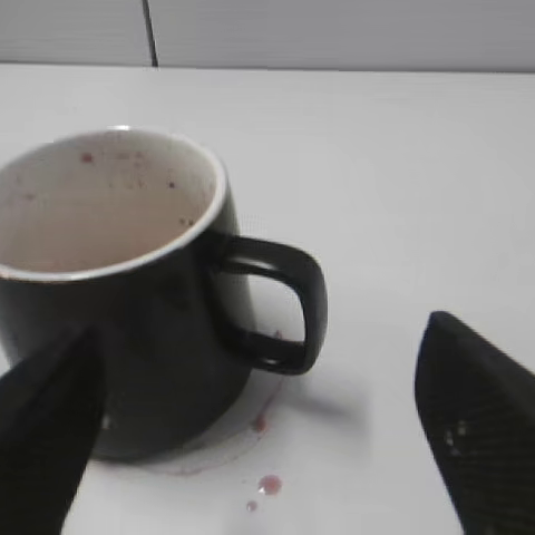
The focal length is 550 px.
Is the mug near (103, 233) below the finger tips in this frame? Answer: no
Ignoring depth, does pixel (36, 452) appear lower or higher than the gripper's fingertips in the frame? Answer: lower
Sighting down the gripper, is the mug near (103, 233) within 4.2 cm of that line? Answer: no
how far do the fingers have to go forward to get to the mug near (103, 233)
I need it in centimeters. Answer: 10.3 cm
